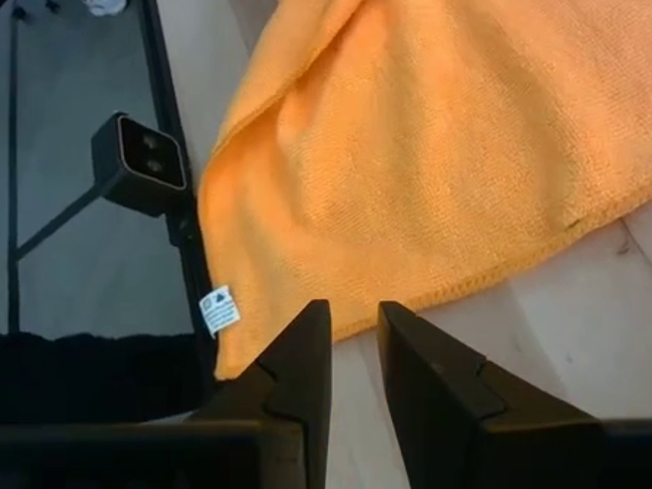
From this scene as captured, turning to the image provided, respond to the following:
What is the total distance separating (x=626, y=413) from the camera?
6.10 inches

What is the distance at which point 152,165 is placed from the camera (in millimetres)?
266

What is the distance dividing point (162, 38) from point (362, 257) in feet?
0.840

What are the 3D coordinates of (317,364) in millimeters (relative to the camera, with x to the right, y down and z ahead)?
(-1, 19, 74)

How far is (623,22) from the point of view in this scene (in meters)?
0.187

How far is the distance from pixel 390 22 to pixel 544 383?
7.43 inches

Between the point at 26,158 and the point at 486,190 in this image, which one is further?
the point at 26,158

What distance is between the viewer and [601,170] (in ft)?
0.580

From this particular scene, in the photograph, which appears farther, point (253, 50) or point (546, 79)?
point (253, 50)

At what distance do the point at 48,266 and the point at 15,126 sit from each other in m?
0.936

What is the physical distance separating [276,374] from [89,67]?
2.361m

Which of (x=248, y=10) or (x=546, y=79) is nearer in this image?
(x=546, y=79)

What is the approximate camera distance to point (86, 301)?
1604 millimetres

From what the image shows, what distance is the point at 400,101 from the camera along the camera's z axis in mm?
232

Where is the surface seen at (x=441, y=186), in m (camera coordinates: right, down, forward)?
(0.051, -0.026, 0.209)

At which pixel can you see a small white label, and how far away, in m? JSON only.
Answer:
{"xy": [218, 310], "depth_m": 0.254}

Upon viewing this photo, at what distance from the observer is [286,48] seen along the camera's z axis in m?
0.257

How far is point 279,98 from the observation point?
0.256 metres
